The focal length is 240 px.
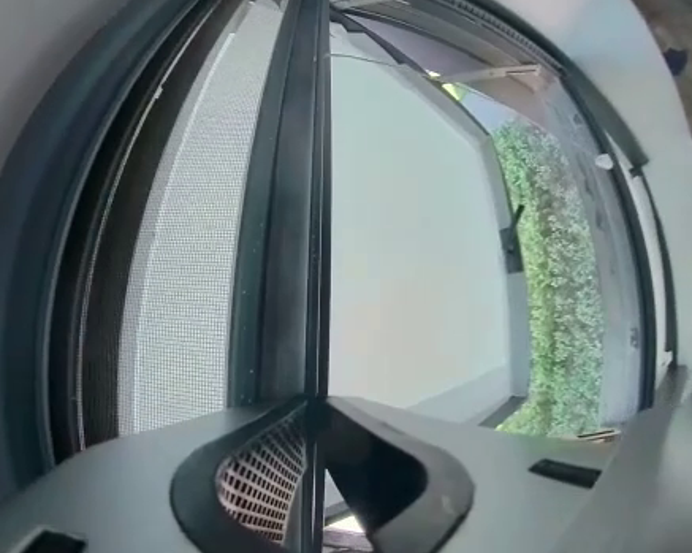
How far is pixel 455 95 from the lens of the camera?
0.546 metres

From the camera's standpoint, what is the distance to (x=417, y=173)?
0.418 metres

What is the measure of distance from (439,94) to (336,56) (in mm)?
313

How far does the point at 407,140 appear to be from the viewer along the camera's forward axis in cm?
42.5

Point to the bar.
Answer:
(293, 192)

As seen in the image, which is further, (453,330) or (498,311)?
(498,311)

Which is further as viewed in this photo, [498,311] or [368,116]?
[498,311]

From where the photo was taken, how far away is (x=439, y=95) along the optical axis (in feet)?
1.724

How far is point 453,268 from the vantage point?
0.428 metres

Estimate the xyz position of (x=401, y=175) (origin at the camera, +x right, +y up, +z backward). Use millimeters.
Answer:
(96, 171, -388)

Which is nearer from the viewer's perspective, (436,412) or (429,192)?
(436,412)

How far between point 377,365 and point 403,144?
0.381 m

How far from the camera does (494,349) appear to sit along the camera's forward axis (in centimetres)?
49.5

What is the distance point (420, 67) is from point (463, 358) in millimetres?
660

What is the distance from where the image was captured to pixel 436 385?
353 millimetres

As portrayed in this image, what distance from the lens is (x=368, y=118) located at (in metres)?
0.369

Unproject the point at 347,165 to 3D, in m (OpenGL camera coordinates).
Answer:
(0.004, 0.155, -0.317)

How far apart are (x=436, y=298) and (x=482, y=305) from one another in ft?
0.572
